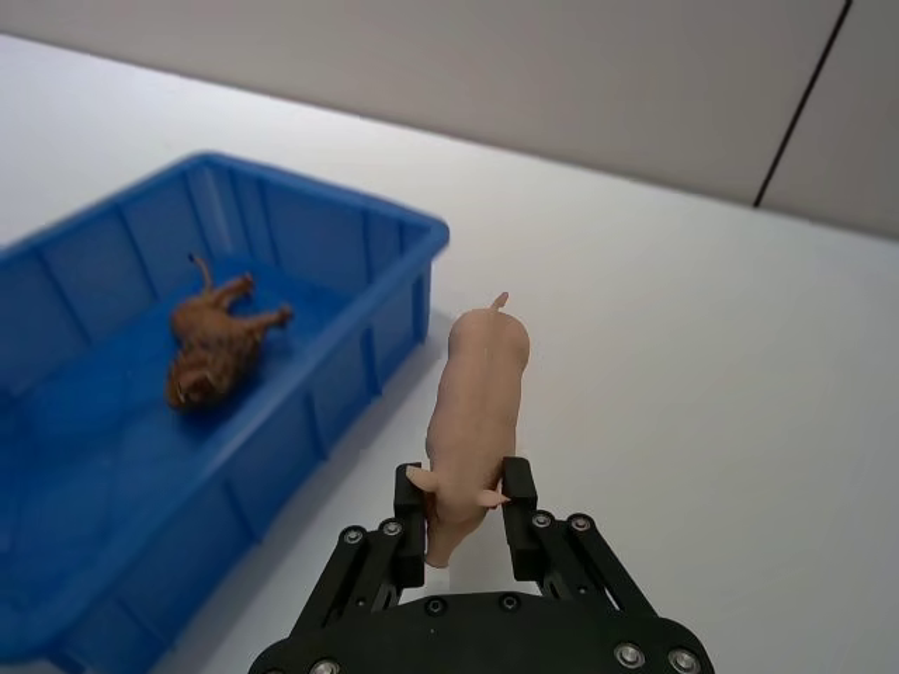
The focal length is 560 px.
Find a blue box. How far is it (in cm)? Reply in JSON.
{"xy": [107, 455], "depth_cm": 26.2}
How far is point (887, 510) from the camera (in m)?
0.252
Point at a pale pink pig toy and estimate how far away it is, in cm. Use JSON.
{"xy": [469, 441], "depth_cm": 16.5}
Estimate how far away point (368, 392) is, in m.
0.285
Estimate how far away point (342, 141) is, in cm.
52.0
